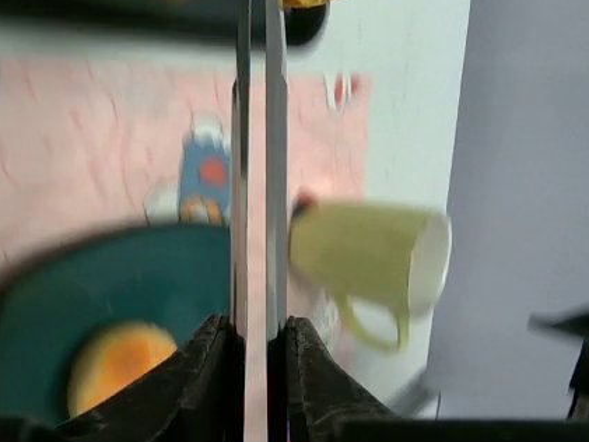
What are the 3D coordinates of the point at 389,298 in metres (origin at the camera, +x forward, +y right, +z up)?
(0.397, 0.069, -0.057)

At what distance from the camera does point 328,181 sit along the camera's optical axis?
1.584 feet

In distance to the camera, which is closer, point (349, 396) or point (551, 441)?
point (551, 441)

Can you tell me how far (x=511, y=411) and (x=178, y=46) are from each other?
73.3 cm

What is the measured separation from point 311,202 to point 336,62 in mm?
116

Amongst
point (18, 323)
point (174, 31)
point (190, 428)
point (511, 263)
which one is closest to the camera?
point (190, 428)

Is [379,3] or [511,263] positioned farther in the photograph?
[511,263]

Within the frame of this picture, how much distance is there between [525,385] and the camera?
790 mm

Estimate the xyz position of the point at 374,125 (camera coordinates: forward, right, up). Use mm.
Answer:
(536, 76, 90)

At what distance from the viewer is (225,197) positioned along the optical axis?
1.236 feet

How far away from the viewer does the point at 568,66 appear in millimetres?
701

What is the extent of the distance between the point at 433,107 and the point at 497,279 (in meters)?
0.289

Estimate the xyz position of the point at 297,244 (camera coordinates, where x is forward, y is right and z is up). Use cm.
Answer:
(44.3, 0.2, -1.9)

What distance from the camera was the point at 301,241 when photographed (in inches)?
17.29

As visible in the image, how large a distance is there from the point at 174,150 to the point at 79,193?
2.73 inches

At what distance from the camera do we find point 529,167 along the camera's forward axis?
2.437ft

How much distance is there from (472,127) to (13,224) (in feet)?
2.154

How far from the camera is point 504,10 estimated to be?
73.2cm

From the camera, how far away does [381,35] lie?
20.41 inches

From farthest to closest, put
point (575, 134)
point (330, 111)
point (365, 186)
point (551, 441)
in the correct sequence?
point (575, 134) → point (365, 186) → point (330, 111) → point (551, 441)

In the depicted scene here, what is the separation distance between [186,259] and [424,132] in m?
0.394

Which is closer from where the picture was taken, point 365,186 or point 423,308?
point 423,308

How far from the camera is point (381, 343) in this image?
0.440 m
